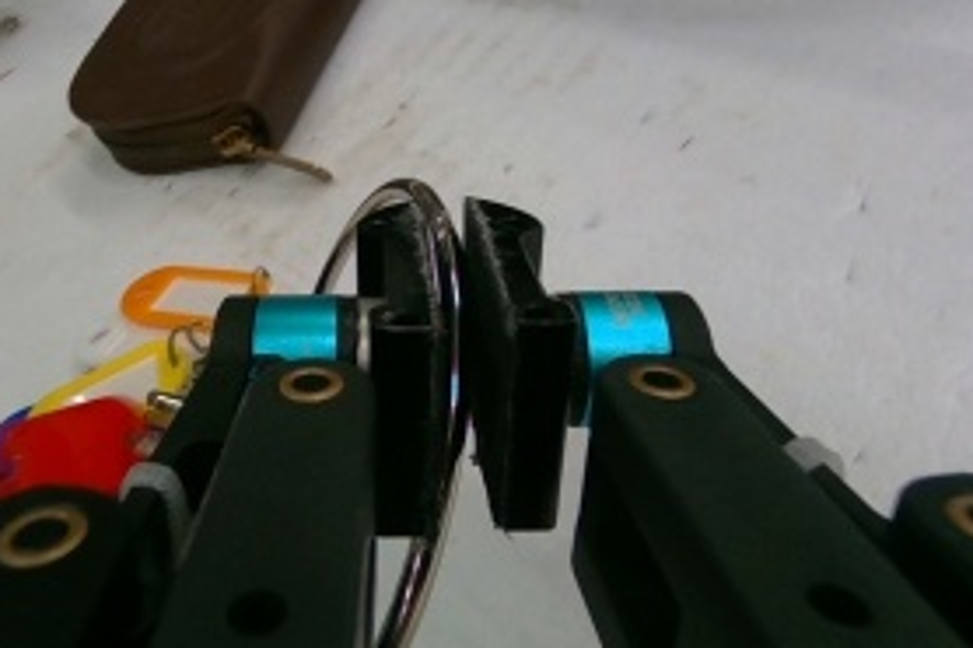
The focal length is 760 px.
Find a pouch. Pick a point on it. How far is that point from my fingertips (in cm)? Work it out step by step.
Where the fingertips would meet: pixel (441, 352), depth ≈ 11.2 cm
Pouch: pixel (204, 64), depth ≈ 23.6 cm
Forward = object depth − fingertip depth = 23.6 − 11.2 = 12.4 cm
Right of the fingertips ≈ -6.3 cm
Down from the fingertips ≈ -8.2 cm
Total distance = √(forward² + right² + down²) = √(12.4² + (-6.3)² + (-8.2)²) = 16.1 cm
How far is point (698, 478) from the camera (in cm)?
6.0
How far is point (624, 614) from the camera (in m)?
0.07
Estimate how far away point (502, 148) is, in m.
0.21
